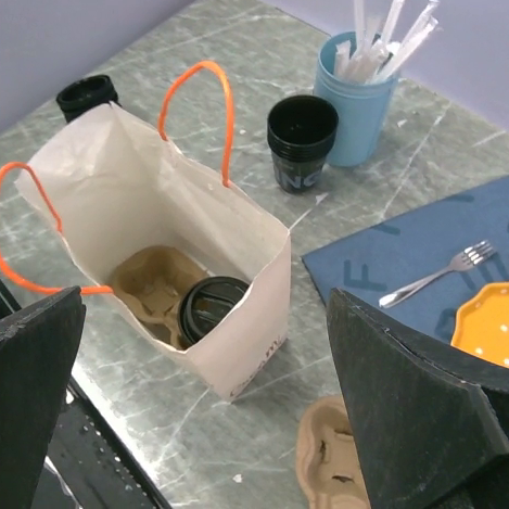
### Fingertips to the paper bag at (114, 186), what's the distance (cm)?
31.6cm

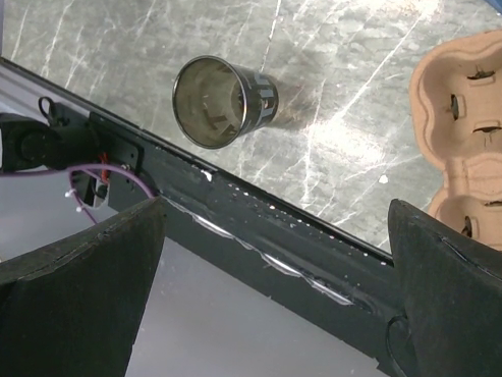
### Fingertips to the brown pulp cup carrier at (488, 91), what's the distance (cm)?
26.0cm

